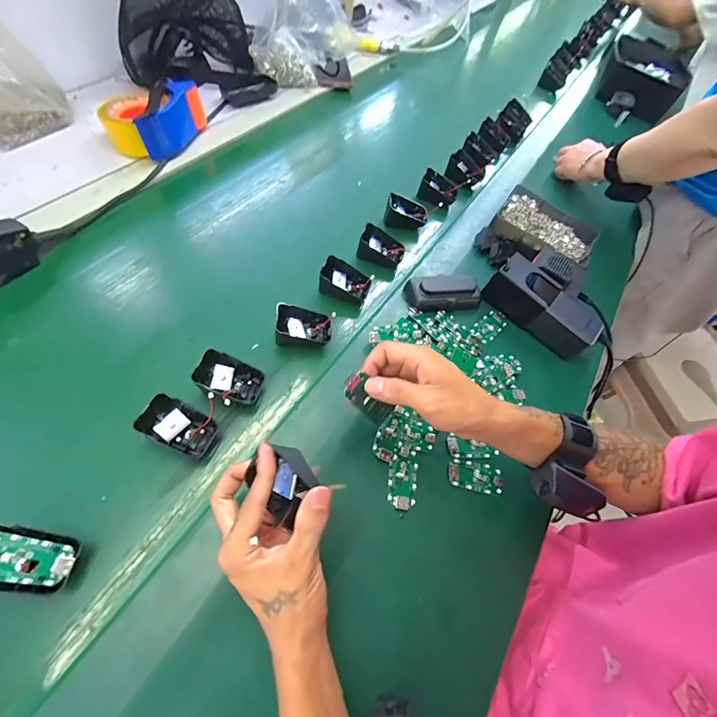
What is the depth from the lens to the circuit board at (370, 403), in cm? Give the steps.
Edges: (348, 377), (384, 420)
Real size parallel to the image plane ≈ 5.2 cm
Apparent size = √((384 - 348)² + (420 - 377)²) = 56 px
Focal length ≈ 370 px
Distance = focal length · real size / apparent size = 370 · 5.2 / 56 = 34.4 cm
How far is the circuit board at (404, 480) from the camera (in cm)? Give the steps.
Edges: (404, 457), (400, 512)
Real size parallel to the image plane ≈ 5.9 cm
Apparent size = √((404 - 400)² + (512 - 457)²) = 55 px
Distance = focal length · real size / apparent size = 370 · 5.9 / 55 = 39.7 cm
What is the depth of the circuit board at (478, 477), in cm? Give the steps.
Edges: (447, 472), (503, 481)
Real size parallel to the image plane ≈ 6.3 cm
Apparent size = √((503 - 447)² + (481 - 472)²) = 57 px
Distance = focal length · real size / apparent size = 370 · 6.3 / 57 = 40.9 cm
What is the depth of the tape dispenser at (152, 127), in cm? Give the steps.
Edges: (109, 139), (204, 108)
Real size parallel to the image plane ≈ 16.0 cm
Apparent size = √((204 - 109)² + (139 - 108)²) = 100 px
Distance = focal length · real size / apparent size = 370 · 16.0 / 100 = 59.2 cm
